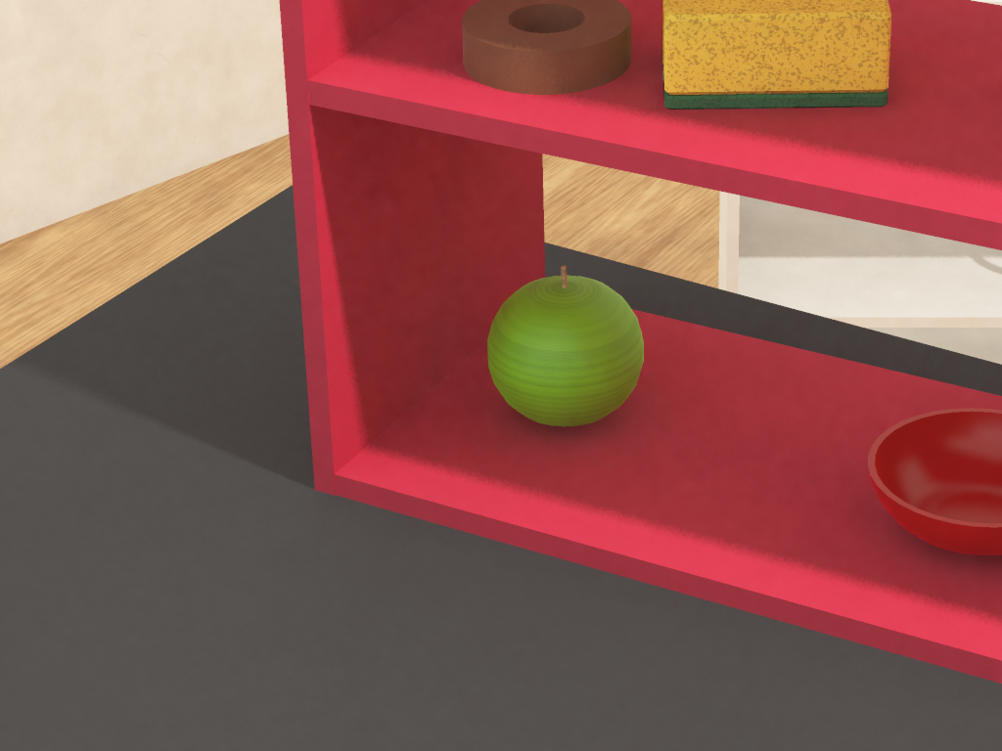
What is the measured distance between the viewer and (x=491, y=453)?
1.250 meters

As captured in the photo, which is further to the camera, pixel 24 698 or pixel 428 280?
pixel 428 280

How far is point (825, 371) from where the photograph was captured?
1.307 m

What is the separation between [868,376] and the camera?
1301 mm

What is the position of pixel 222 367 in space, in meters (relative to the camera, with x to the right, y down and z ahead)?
(-0.136, -0.004, 1.349)

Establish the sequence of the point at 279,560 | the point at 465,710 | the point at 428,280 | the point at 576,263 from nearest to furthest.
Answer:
the point at 465,710 < the point at 279,560 < the point at 428,280 < the point at 576,263

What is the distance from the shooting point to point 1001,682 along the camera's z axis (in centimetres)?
110.6

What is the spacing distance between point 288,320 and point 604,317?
0.712ft

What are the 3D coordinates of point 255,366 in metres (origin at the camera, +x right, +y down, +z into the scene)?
(-0.120, -0.005, 1.349)

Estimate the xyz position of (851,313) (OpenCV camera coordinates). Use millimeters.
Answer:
(287, -51, 2251)

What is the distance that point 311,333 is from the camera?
120.6 centimetres

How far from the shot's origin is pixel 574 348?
1.228 meters

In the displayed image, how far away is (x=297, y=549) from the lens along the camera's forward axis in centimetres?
120.6

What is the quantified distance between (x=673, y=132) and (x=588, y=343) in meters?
0.166

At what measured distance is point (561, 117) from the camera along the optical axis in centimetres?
110.3

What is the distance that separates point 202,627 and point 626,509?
0.633ft

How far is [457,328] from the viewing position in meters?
1.312

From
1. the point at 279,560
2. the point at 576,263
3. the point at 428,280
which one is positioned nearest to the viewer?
the point at 279,560

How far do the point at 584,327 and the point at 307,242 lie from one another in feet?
0.440

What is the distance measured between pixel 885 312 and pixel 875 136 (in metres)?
1.184

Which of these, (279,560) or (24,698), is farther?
(279,560)

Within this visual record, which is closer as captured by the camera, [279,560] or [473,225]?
[279,560]

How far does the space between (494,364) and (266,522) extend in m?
0.126
